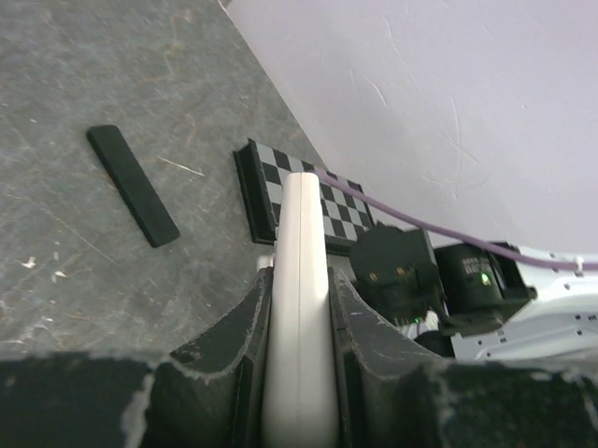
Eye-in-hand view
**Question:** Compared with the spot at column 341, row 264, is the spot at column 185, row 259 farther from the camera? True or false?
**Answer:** False.

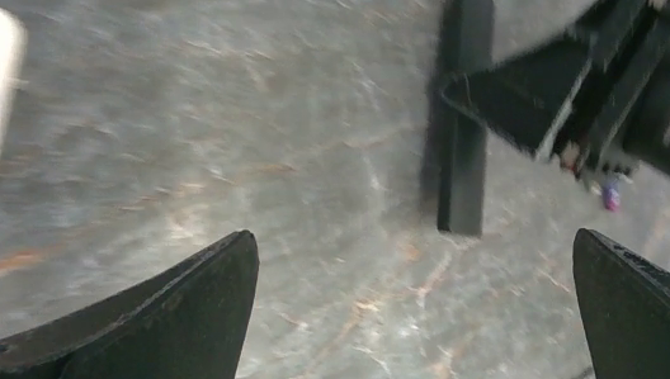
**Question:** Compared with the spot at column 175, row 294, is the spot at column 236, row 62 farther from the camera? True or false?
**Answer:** True.

